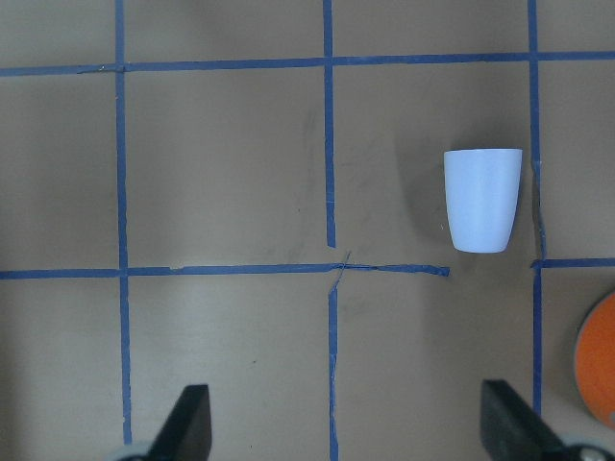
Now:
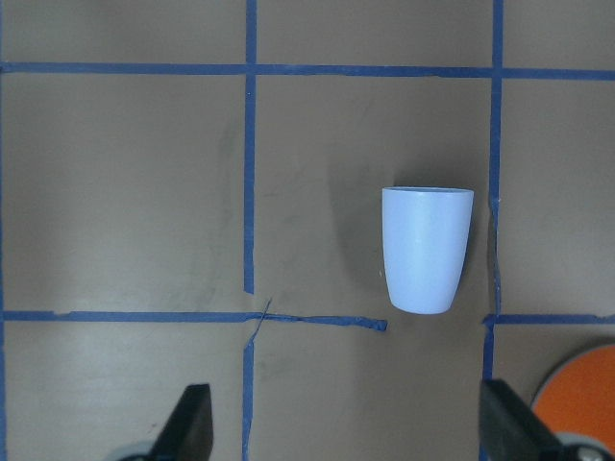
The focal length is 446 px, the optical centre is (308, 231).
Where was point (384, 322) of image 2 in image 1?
[447, 268]
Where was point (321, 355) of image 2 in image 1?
[394, 298]
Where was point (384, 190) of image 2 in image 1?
[446, 153]
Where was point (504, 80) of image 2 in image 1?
[539, 62]
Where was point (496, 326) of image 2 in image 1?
[543, 269]
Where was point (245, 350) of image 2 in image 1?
[329, 295]
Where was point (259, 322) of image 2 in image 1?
[341, 271]
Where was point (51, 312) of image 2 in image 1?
[167, 268]
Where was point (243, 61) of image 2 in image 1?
[322, 55]
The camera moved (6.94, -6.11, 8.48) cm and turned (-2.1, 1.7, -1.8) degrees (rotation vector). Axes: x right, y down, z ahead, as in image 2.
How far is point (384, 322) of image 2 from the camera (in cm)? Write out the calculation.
Match in image 1: (447, 268)
Lens distortion: small
With the camera's turn undone = (447, 268) rotated by (2.1, -1.7, 1.8) degrees = (431, 255)
Parallax in y = 255 − 322 = -67 px
Pixels from centre = 255 − 231 = 24 px
Depth = (focal length × move down − pixels from centre × move ahead) ÷ parallax = (446 × (-6.11) − 24 × 8.48) ÷ (-67) = (-2725.06 − 203.52) ÷ (-67) = -2928.58 ÷ (-67) = 43.7 cm
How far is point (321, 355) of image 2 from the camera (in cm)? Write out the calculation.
Match in image 1: (394, 298)
Lens distortion: small
With the camera's turn undone = (394, 298) rotated by (2.1, -1.7, 1.8) degrees = (378, 283)
Parallax in y = 283 − 355 = -72 px
Pixels from centre = 283 − 231 = 52 px
Depth = (focal length × move down − pixels from centre × move ahead) ÷ parallax = (446 × (-6.11) − 52 × 8.48) ÷ (-72) = (-2725.06 − 440.96) ÷ (-72) = -3166.02 ÷ (-72) = 44.0 cm
